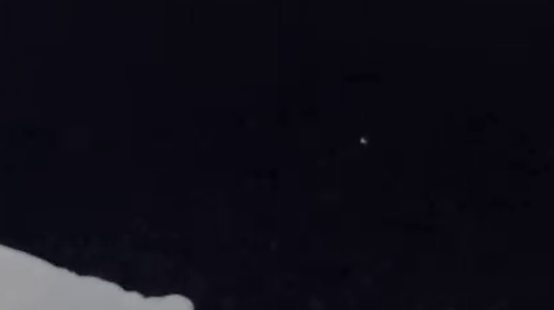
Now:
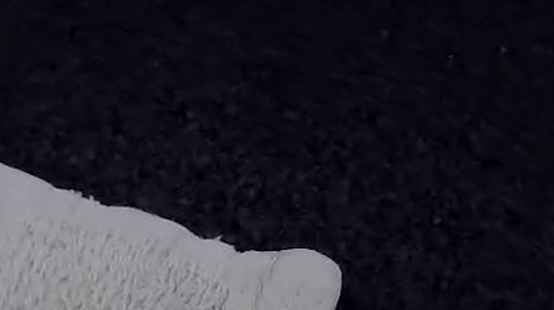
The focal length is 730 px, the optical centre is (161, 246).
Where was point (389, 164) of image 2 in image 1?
[224, 258]
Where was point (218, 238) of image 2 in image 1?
[134, 293]
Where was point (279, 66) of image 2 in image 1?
[171, 209]
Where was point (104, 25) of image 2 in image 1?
[78, 184]
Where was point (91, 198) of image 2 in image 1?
[71, 273]
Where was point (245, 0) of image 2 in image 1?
[155, 173]
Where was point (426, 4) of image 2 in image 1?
[258, 173]
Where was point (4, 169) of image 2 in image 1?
[26, 257]
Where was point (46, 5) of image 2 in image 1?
[46, 170]
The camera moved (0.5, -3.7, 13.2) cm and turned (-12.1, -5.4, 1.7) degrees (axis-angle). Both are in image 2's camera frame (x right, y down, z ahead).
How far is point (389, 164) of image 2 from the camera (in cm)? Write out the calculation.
Same point in image 1: (224, 258)
Lens distortion: too large to triangulate
Depth by eye: about 13.2 cm
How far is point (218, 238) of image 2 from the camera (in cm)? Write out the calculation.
Same point in image 1: (134, 293)
Lens distortion: small
Without the rotation = (134, 293) rotated by (12.1, 5.4, -1.7) degrees = (202, 138)
Disparity in y = 138 - 238 = -100 px
Pixels from centre = 138 - 246 = -108 px
Depth = (focal length * move down - pixels from centre * move ahead) / disparity = (730 * (-3.7) - (-108) * 13.2) / (-100) = (-2701 - (-1425.6)) / (-100) = -1275.4 / (-100) = 12.8 cm
